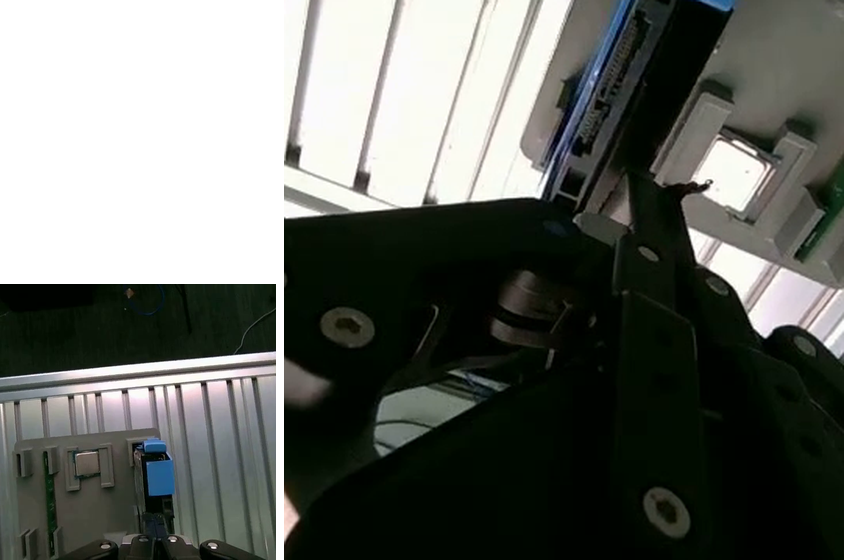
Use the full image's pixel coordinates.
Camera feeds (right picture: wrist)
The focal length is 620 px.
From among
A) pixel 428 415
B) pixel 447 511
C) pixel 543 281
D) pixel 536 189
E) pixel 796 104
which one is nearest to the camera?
pixel 447 511

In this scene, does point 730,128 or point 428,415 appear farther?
point 428,415

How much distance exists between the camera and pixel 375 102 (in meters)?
0.328

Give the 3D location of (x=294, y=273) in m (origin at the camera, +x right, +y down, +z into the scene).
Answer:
(-0.034, -0.001, 0.080)

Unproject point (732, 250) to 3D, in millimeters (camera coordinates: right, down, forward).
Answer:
(98, -17, 354)

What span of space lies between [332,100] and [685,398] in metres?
0.304

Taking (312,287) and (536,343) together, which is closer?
(312,287)

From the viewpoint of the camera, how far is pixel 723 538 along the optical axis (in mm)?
72

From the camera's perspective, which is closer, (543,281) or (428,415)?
(543,281)

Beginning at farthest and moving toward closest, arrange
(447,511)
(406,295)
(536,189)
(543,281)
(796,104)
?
(536,189) → (796,104) → (543,281) → (406,295) → (447,511)

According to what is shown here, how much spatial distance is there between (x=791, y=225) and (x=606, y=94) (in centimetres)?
19.8

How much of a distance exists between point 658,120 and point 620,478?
11.4 cm

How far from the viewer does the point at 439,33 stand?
0.996ft

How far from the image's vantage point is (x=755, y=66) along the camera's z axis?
0.947 feet

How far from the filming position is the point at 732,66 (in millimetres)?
290

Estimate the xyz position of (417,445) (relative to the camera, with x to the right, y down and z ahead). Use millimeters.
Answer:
(-16, 18, 70)

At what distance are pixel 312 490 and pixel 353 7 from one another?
29.0 cm

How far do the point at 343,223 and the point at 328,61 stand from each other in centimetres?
26.3

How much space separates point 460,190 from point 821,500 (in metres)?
0.304

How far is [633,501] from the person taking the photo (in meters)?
0.064

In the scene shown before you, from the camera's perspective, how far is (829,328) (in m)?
0.378

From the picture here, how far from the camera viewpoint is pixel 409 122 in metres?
0.333

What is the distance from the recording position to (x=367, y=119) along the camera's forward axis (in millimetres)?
334
